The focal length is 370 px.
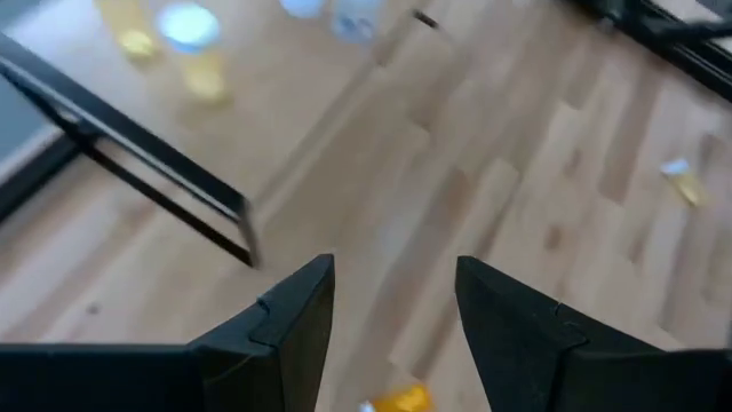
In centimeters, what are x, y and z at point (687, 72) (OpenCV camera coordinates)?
(52.0, -22.2, 59.6)

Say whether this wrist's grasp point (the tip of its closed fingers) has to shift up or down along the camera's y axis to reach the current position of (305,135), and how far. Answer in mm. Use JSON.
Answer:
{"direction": "up", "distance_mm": 70}

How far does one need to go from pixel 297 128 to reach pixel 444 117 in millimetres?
265

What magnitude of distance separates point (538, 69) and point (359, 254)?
0.383 metres

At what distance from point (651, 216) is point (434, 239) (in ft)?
1.031

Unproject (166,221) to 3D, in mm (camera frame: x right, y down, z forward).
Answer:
(-196, 12, 358)

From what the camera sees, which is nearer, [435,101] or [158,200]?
[158,200]

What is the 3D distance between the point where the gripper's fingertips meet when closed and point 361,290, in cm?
27.7

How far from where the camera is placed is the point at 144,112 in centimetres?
23.7

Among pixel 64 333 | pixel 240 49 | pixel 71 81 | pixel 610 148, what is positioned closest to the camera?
pixel 71 81

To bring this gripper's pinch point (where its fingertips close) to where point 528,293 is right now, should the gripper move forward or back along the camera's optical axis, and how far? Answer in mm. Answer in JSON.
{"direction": "back", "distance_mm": 30}

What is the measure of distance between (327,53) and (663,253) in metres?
0.487

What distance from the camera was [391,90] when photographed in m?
0.464

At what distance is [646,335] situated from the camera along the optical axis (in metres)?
0.429

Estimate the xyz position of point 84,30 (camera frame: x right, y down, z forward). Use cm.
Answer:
(-19.0, -12.0, 24.5)

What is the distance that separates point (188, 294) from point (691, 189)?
0.654 meters

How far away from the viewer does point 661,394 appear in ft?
0.137

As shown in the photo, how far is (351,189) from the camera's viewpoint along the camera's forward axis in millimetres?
410

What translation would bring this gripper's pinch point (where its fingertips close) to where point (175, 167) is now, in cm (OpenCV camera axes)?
(-11.4, -4.1, 8.8)

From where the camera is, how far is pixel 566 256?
0.441 metres

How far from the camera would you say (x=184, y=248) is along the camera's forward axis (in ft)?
1.162

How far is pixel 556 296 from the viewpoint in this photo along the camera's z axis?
42.1 cm

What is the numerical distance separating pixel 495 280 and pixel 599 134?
53.5cm

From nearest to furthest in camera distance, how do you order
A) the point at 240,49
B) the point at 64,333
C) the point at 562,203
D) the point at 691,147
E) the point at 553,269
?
the point at 240,49, the point at 64,333, the point at 553,269, the point at 562,203, the point at 691,147

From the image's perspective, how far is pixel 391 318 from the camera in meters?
0.375

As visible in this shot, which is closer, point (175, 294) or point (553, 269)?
point (175, 294)

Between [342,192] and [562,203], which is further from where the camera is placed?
[562,203]
